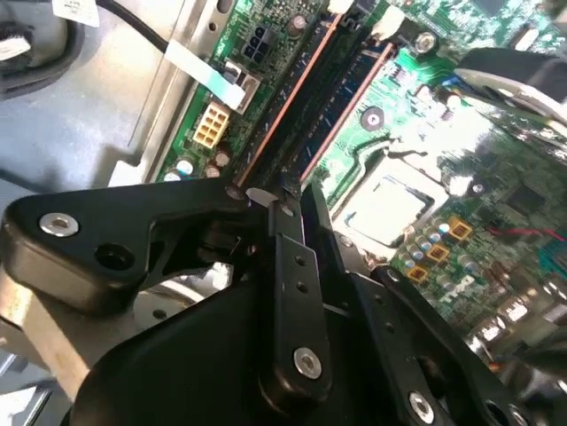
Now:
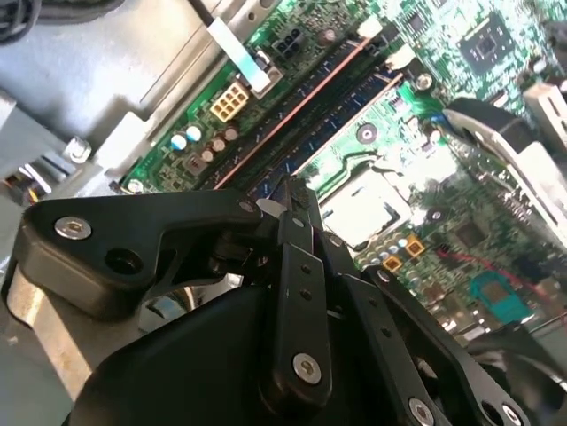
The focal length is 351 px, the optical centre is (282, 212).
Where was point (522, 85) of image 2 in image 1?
[551, 11]
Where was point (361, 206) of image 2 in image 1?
[386, 199]
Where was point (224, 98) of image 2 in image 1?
[204, 123]
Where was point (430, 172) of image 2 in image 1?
[458, 143]
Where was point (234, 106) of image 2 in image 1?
[216, 129]
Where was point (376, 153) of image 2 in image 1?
[388, 137]
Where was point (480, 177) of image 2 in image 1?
[520, 137]
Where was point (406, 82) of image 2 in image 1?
[402, 49]
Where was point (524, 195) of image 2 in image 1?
out of view
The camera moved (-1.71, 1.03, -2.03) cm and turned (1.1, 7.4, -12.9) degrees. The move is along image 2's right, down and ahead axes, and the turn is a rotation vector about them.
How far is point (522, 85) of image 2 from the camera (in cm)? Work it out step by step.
In image 1: (551, 11)
Lens distortion: small
Corrected for the turn = (551, 11) rotated by (-1.1, -7.4, 12.9) degrees = (516, 91)
Shift in x = 516 - 522 = -6 px, too small to triangulate
Estimated depth ≈ 18.7 cm
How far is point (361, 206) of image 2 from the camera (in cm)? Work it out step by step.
In image 1: (386, 199)
Lens distortion: small
Corrected for the turn = (386, 199) rotated by (-1.1, -7.4, 12.9) degrees = (338, 224)
Shift in x = 338 - 361 = -23 px
Pixels from centre = 338 - 282 = 56 px
Depth = (focal length * move right - pixels from centre * move ahead) / shift = (351 * (-1.71) - 56 * (-2.03)) / (-23) = (-600.21 - (-113.68)) / (-23) = -486.53 / (-23) = 21.2 cm
